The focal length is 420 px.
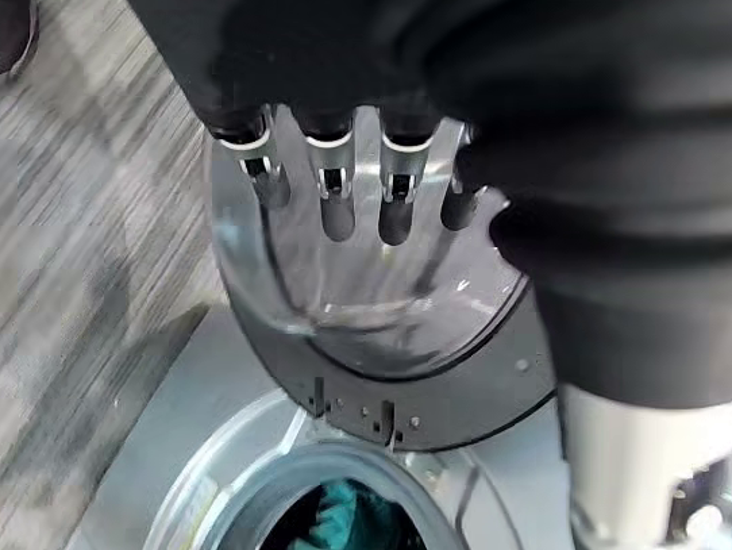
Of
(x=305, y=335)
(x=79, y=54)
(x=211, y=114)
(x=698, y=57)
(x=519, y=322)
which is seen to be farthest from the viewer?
(x=79, y=54)

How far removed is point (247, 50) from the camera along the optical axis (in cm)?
7.9

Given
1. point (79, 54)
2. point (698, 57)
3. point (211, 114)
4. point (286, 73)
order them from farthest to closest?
point (79, 54) > point (211, 114) > point (286, 73) > point (698, 57)

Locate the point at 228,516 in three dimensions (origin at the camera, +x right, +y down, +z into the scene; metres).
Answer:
(-0.149, 0.264, 0.435)

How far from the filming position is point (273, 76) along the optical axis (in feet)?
0.28

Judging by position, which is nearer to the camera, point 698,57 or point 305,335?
point 698,57

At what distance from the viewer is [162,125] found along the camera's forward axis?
2.007 ft

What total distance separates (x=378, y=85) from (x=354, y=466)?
379 millimetres

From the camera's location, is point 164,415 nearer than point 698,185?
No

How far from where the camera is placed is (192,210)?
64.7cm

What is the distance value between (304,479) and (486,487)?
0.683 feet

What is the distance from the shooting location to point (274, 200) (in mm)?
185

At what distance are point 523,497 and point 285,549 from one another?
0.31 m

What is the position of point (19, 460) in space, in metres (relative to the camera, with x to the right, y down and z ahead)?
(-0.432, 0.231, 0.508)

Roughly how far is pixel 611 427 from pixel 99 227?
640 mm

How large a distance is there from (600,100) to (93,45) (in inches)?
26.33

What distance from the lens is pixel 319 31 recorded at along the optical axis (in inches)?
2.74

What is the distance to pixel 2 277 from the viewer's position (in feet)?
1.64

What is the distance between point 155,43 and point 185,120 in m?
0.62

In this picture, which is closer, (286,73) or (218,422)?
(286,73)

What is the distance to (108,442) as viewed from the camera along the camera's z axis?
0.57m

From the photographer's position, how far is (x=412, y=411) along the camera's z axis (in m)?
0.32

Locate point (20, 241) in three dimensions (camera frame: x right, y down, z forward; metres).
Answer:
(-0.409, -0.039, 0.511)
